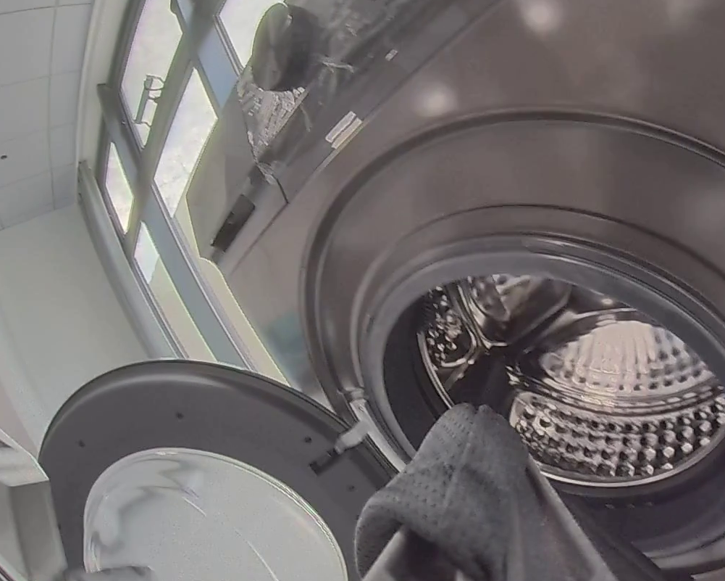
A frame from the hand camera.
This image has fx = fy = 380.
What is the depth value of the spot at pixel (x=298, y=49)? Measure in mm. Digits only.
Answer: 216
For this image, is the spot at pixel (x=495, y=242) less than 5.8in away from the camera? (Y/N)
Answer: N
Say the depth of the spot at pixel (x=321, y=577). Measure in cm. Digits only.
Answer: 36
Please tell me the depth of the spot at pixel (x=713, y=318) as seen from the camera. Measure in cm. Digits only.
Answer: 13
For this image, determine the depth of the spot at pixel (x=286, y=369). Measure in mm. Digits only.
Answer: 468
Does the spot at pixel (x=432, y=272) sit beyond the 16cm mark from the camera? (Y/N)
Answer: Y
